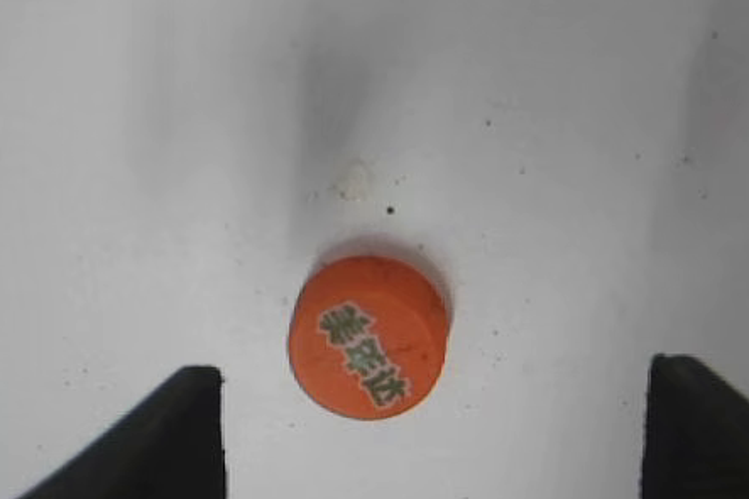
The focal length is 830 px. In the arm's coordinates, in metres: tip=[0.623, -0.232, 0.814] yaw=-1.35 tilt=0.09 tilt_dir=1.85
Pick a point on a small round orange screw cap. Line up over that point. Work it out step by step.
Small round orange screw cap: pixel (367, 337)
Spot straight below the gripper: (446, 345)
Gap right in the image ≈ -0.014 m
Gap up in the image ≈ 0.002 m
Image right, in the arm's axes = (cos(yaw), sin(yaw)) = (cos(-1.35), sin(-1.35)) = (0.219, -0.976)
Image up, in the arm's axes = (-sin(yaw), cos(yaw)) = (0.976, 0.219)
Move = gap right · image right + gap up · image up = -0.014 · (0.219, -0.976) + 0.002 · (0.976, 0.219) = (-0.001, 0.014) m
Target = tip + move = (0.623, -0.232) + (-0.001, 0.014) = (0.622, -0.218) m
Distance to move = √((-0.001)² + 0.014²) = 0.014 m
Lined up to begin with (within 0.02 m)? 0.014 < 0.02, so yes
